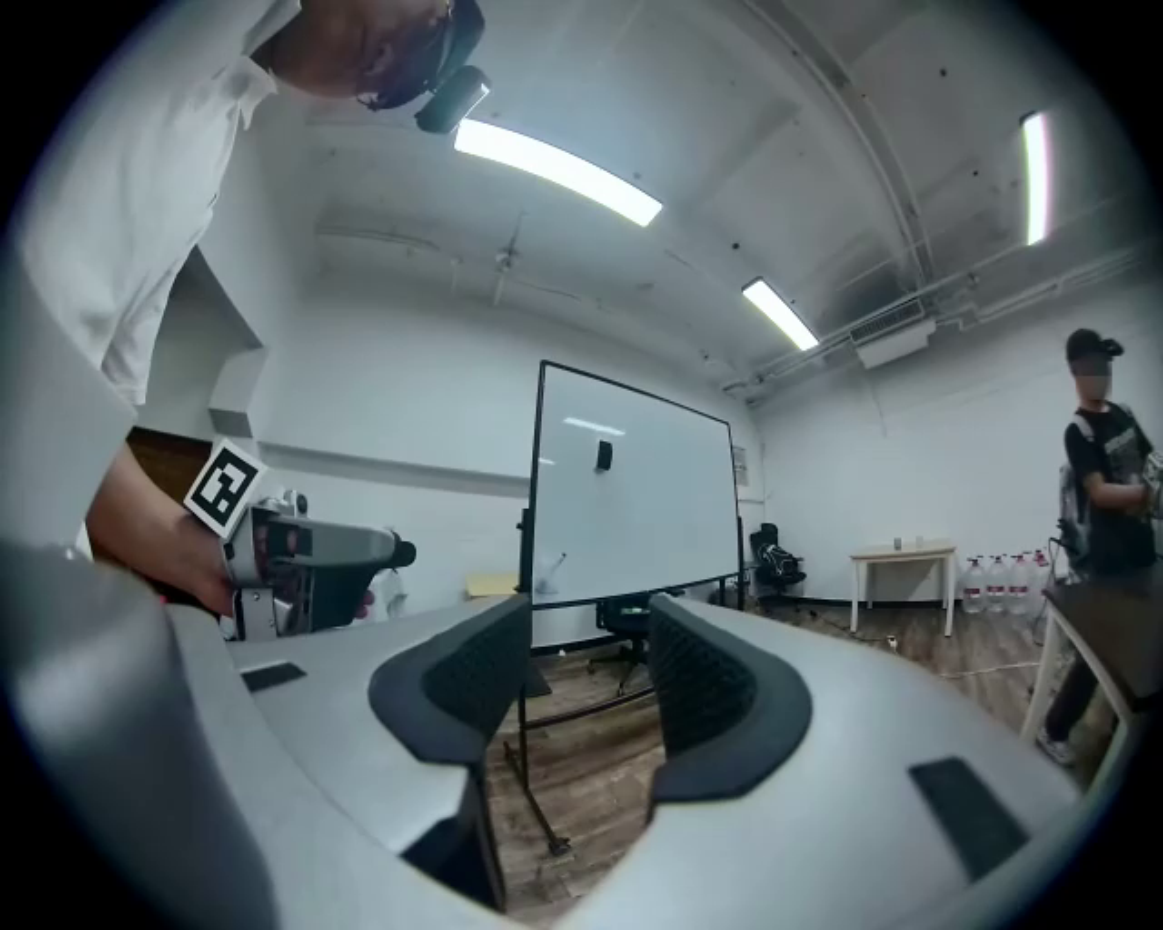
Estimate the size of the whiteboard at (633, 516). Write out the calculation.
Physical span ≈ 91.7 cm
Opposite edges: (633, 387), (633, 594)
Apparent span = 594 - 387 = 207 px
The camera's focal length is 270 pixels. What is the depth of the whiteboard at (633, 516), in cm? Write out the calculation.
Depth = focal length · physical span / apparent span = 270 · 91.7 / 207 = 119.6 cm
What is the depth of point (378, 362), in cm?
185.9
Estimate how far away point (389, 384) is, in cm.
188.0
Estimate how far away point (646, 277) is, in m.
2.346
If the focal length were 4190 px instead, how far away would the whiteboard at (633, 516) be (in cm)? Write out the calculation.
Depth = focal length · physical span / apparent span = 4190 · 91.7 / 207 = 1856.1 cm
